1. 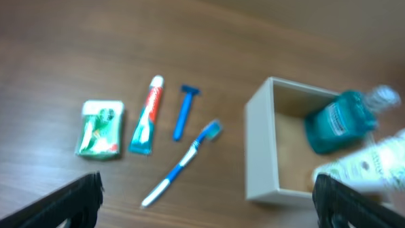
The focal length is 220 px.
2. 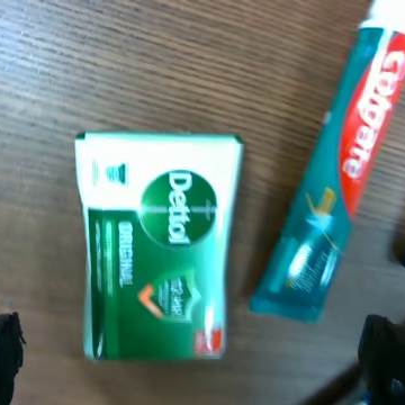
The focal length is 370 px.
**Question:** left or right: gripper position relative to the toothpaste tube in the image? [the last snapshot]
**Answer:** Left.

